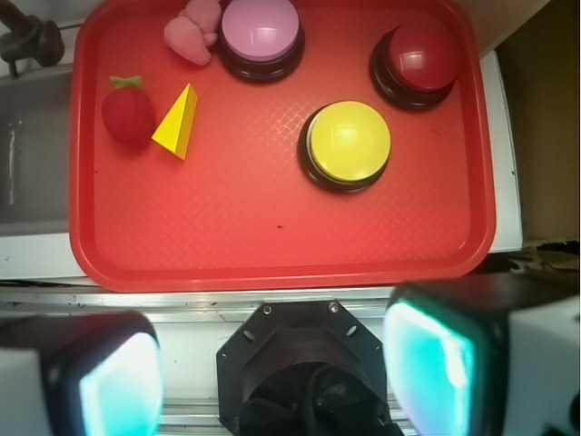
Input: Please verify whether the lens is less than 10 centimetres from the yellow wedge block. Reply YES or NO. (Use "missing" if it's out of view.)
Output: NO
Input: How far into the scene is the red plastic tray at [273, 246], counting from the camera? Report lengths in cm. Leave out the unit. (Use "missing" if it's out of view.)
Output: 29.1
